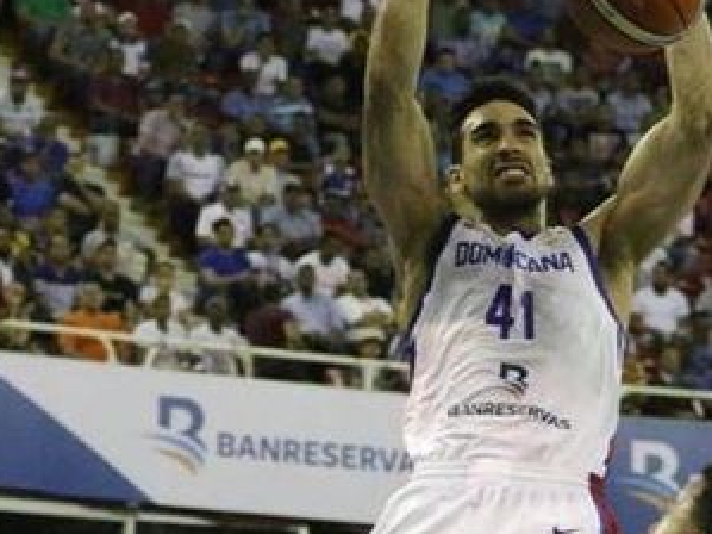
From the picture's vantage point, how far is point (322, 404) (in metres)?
23.5

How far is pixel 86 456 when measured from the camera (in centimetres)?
2297

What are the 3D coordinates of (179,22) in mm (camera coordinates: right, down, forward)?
(-1293, -1792, 26741)

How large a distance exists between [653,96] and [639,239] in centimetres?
1977

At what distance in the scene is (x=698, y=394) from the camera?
24.4m

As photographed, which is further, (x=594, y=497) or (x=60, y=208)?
(x=60, y=208)

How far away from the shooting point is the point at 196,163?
25.0m

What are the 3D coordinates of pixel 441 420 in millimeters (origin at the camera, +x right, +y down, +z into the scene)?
(209, 375, 8876)

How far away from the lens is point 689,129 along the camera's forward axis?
900 cm

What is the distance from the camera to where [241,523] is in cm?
2412

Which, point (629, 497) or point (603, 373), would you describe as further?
point (629, 497)

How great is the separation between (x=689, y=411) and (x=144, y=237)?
3941 millimetres

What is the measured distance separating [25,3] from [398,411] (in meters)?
4.77

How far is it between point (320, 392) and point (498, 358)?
14.7m

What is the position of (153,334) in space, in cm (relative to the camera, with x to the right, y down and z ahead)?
(-128, 43, 2299)

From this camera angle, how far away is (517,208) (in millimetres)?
8927

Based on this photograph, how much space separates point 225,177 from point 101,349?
236cm

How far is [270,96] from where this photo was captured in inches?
1035

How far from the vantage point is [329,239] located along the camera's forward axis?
24277 mm

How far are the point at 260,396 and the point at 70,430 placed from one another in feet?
4.27
